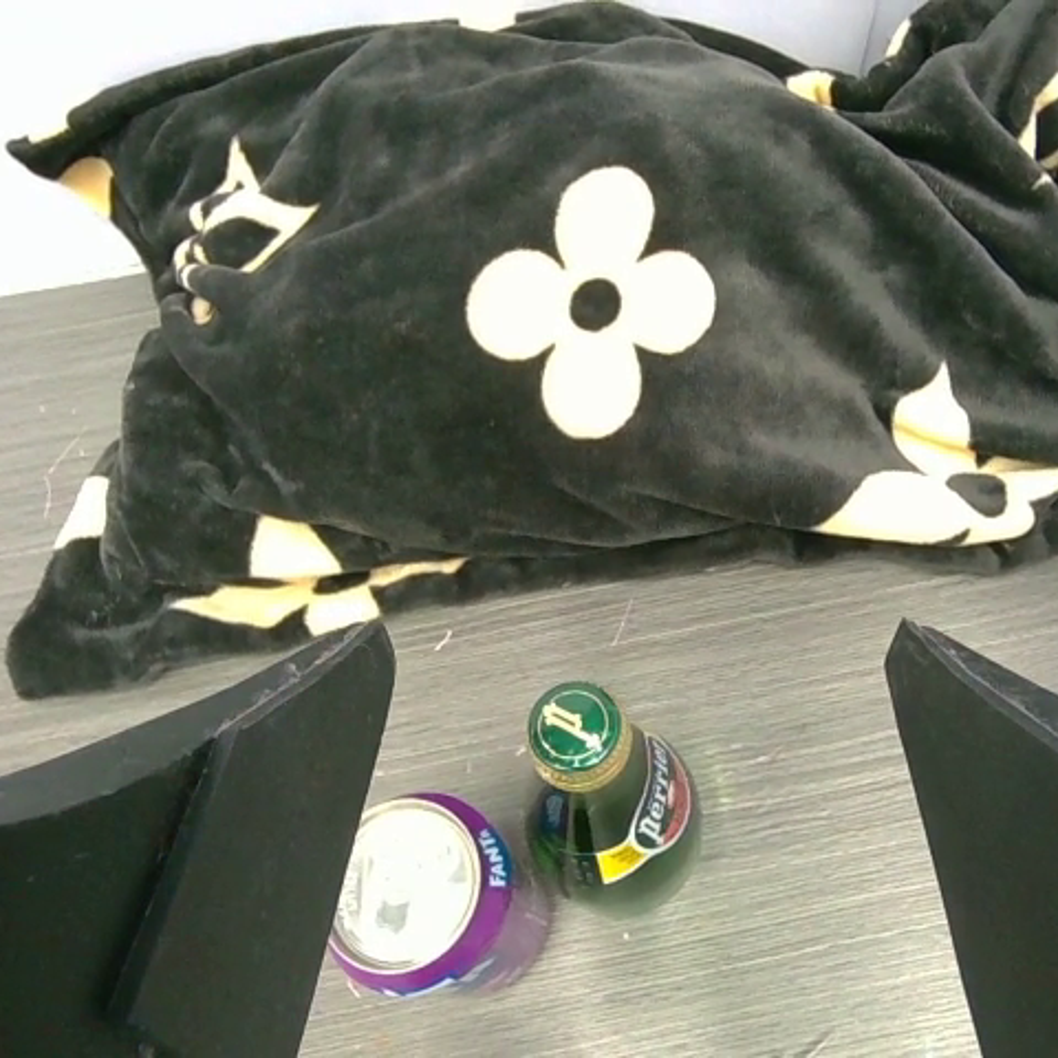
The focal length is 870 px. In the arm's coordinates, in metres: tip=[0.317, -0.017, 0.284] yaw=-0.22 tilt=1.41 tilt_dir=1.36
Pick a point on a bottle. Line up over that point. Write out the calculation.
Bottle: pixel (613, 816)
Where the gripper would land: (670, 843)
Offset right in the image: about -0.016 m
Offset up in the image: about 0.002 m
Image right, in the arm's axes = (cos(yaw), sin(yaw)) = (cos(-0.22), sin(-0.22)) = (0.976, -0.218)
Image up, in the arm's axes = (-sin(yaw), cos(yaw)) = (0.218, 0.976)
Move = offset right * image right + offset up * image up = -0.016 * (0.976, -0.218) + 0.002 * (0.218, 0.976) = (-0.015, 0.005) m
Target = tip + move = (0.317, -0.017) + (-0.015, 0.005) = (0.302, -0.012) m
Distance to move = sqrt((-0.015)^2 + 0.005^2) = 0.016 m
Lined up already (within 0.02 m)? 0.016 < 0.02, so yes
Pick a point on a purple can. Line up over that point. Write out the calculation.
Purple can: pixel (444, 909)
Where the gripper would land: (670, 843)
Offset right in the image: about -0.073 m
Offset up in the image: about -0.021 m
Image right, in the arm's axes = (cos(yaw), sin(yaw)) = (cos(-0.22), sin(-0.22)) = (0.976, -0.218)
Image up, in the arm's axes = (-sin(yaw), cos(yaw)) = (0.218, 0.976)
Move = offset right * image right + offset up * image up = -0.073 * (0.976, -0.218) + (-0.021) * (0.218, 0.976) = (-0.076, -0.005) m
Target = tip + move = (0.317, -0.017) + (-0.076, -0.005) = (0.241, -0.022) m
Distance to move = sqrt((-0.076)^2 + (-0.005)^2) = 0.076 m
Lined up already (within 0.02 m)? 0.076 >= 0.02, so no
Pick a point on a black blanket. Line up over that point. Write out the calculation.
Black blanket: pixel (585, 292)
Where the gripper would land: (670, 843)
Offset right in the image: about -0.033 m
Offset up in the image: about 0.219 m
Image right, in the arm's axes = (cos(yaw), sin(yaw)) = (cos(-0.22), sin(-0.22)) = (0.976, -0.218)
Image up, in the arm's axes = (-sin(yaw), cos(yaw)) = (0.218, 0.976)
Move = offset right * image right + offset up * image up = -0.033 * (0.976, -0.218) + 0.219 * (0.218, 0.976) = (0.016, 0.221) m
Target = tip + move = (0.317, -0.017) + (0.016, 0.221) = (0.333, 0.204) m
Distance to move = sqrt(0.016^2 + 0.221^2) = 0.222 m
Lined up already (within 0.02 m)? 0.222 >= 0.02, so no
